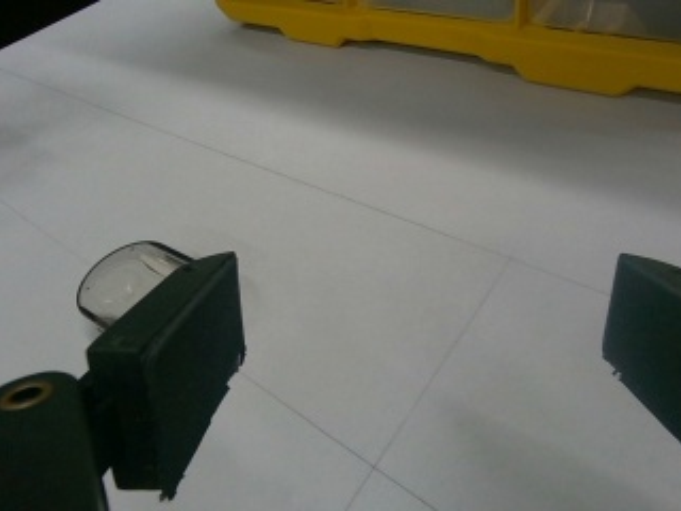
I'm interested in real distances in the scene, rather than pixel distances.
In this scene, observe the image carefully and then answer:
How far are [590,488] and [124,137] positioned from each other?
31.7 cm

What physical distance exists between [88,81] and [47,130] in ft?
0.215

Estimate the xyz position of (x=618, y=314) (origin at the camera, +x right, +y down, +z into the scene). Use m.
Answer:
(0.056, 0.012, 0.089)

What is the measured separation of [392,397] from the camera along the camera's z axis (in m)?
0.153

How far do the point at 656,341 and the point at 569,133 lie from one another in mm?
166

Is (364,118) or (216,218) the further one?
(364,118)

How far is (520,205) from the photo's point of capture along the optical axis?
0.194m

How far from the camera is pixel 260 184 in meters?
0.248

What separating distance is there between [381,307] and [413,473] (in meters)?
0.062

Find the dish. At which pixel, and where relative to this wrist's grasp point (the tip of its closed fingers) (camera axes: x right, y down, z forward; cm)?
(124, 279), offset (-10.6, 0.4, 8.5)

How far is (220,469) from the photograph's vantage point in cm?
15.2

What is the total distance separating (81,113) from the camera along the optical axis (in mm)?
349

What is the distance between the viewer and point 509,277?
172 mm

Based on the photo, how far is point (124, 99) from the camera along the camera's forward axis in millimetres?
350

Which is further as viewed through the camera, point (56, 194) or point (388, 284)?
point (56, 194)

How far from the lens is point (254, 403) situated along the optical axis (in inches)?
6.46

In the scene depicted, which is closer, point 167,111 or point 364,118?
point 364,118

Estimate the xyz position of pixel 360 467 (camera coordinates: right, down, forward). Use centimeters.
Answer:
(0.6, 6.5, 14.1)
